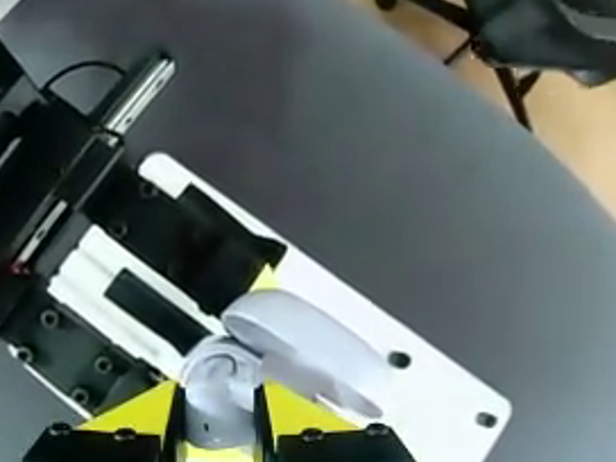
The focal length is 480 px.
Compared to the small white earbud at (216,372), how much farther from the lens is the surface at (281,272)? 0.178 metres farther.
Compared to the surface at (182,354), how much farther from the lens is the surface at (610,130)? 1.076 metres farther.
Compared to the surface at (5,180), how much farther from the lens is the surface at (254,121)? 0.197 metres farther.
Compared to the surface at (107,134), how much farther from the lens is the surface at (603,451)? 0.194 metres farther.
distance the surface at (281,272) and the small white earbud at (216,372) Just about 0.178 metres.
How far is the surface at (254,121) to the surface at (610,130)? It's about 1.472 metres.
